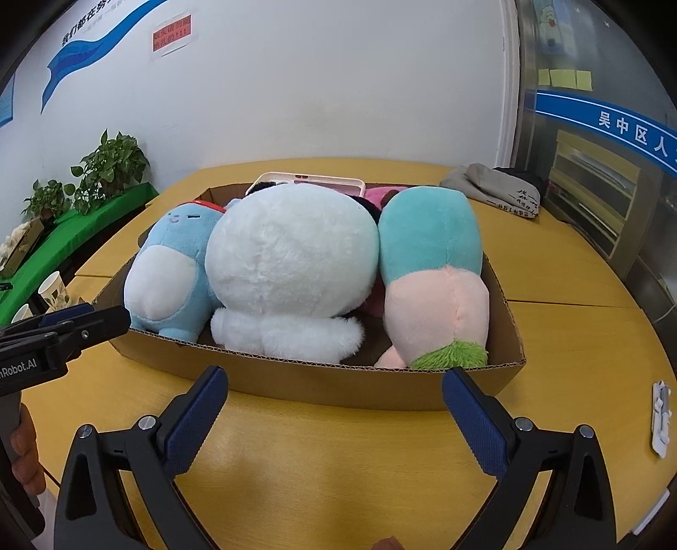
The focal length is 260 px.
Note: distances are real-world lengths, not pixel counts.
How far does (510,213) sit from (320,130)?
71.6 centimetres

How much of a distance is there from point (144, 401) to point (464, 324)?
31.1cm

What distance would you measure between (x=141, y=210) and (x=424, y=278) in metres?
1.38

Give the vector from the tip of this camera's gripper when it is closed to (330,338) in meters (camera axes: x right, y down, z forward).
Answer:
(-0.005, 0.000, 0.070)

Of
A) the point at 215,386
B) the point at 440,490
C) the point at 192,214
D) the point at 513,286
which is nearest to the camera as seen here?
the point at 215,386

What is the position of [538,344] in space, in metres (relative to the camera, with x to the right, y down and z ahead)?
(0.256, 0.066, 0.250)

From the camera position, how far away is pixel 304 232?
0.18 metres

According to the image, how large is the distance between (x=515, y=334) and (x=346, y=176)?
0.67 meters

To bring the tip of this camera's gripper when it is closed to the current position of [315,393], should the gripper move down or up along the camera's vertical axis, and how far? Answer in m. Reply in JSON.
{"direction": "down", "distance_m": 0.044}

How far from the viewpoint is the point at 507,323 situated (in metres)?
0.19

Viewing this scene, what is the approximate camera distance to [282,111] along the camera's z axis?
2.632ft

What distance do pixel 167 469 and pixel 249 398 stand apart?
0.584 ft

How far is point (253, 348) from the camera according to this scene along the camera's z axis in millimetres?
199

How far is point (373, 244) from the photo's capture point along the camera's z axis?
0.20m

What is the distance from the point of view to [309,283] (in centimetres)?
18.0

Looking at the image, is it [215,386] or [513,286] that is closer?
[215,386]

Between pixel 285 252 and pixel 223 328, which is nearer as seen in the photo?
pixel 285 252

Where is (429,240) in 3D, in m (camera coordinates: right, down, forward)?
(0.072, -0.039, 0.188)

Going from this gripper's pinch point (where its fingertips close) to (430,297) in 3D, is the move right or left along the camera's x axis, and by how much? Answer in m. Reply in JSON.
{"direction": "right", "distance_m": 0.068}

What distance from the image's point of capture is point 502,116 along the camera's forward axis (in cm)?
68.5

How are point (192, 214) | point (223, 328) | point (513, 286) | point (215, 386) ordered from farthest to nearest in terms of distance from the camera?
1. point (513, 286)
2. point (192, 214)
3. point (223, 328)
4. point (215, 386)

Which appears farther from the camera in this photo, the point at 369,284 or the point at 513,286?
the point at 513,286

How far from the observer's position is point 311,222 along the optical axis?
0.600 feet

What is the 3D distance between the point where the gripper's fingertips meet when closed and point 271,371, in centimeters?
7.1

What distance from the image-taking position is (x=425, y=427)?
196 millimetres

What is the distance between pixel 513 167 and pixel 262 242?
3.588ft

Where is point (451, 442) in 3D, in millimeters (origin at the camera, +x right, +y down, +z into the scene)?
(100, 130, 181)
